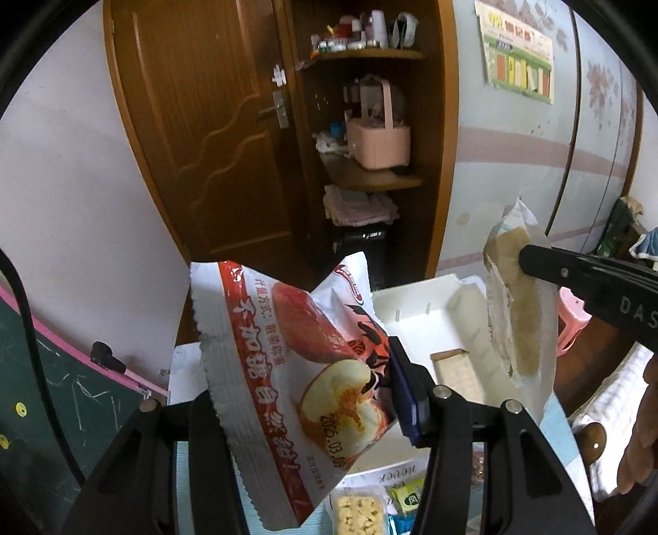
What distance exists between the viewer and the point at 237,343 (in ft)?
0.214

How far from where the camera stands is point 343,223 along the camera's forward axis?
1.018 meters

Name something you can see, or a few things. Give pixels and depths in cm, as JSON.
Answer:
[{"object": "open white box", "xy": [415, 309], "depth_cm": 41.1}, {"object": "flat cracker-like packet", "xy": [455, 373], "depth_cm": 32.9}, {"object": "brown door", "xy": [198, 124], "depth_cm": 91.3}, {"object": "pink basket", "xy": [378, 140], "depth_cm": 70.6}, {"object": "red-and-white bread packet", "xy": [288, 371], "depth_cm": 6.8}]

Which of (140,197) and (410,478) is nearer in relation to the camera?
(410,478)

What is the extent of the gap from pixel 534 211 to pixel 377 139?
0.789m

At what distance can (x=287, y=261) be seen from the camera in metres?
1.581

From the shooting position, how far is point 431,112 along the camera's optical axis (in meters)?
0.555

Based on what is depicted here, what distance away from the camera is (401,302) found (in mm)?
392

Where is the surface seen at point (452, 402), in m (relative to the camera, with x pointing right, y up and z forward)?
(0.039, -0.039, 0.066)

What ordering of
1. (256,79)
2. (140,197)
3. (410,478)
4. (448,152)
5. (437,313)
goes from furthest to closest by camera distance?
(140,197) → (256,79) → (448,152) → (437,313) → (410,478)

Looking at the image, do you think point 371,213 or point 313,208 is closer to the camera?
point 371,213

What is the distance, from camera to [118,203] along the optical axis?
0.800m

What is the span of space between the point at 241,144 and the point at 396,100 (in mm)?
761

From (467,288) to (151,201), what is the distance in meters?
1.442

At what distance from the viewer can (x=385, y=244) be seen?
43.41 inches

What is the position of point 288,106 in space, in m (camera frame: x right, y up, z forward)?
(-0.180, 0.789, 0.952)

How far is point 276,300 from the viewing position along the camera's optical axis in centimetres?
7.6

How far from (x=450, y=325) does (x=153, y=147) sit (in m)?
1.420
